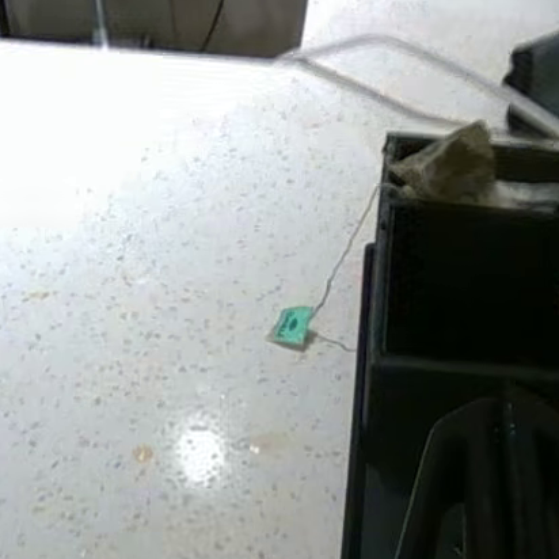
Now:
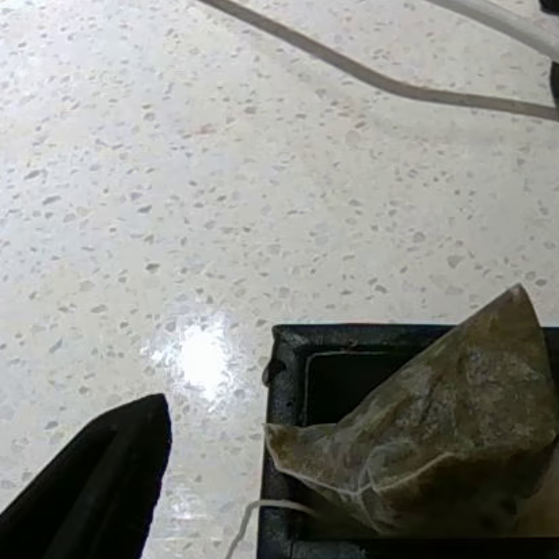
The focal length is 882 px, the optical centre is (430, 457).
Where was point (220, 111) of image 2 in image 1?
[323, 118]
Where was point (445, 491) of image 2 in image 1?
[451, 171]
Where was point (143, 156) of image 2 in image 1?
[281, 135]
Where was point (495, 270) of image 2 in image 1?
hidden
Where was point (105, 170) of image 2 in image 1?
[261, 139]
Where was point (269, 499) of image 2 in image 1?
[382, 185]
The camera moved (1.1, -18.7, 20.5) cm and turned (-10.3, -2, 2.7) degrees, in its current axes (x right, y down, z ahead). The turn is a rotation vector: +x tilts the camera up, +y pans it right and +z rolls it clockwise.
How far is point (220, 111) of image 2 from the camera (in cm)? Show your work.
Match in image 1: (323, 118)
Lens distortion: small
With the camera's turn undone = (323, 118) rotated by (10.3, 2, -2.7) degrees = (325, -72)
Disparity in y = -72 - 111 = -183 px
Pixels from centre = -72 - 457 = -529 px
Depth = (focal length * move down - pixels from centre * move ahead) / disparity = (882 * (-18.7) - (-529) * 20.5) / (-183) = (-16493.4 - (-10844.5)) / (-183) = -5648.9 / (-183) = 30.9 cm
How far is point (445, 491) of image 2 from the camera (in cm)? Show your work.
Match in image 1: (451, 171)
Lens distortion: small
With the camera's turn undone = (451, 171) rotated by (10.3, 2, -2.7) degrees = (466, -19)
Disparity in y = -19 - 491 = -510 px
Pixels from centre = -19 - 457 = -476 px
Depth = (focal length * move down - pixels from centre * move ahead) / disparity = (882 * (-18.7) - (-476) * 20.5) / (-510) = (-16493.4 - (-9758)) / (-510) = -6735.4 / (-510) = 13.2 cm
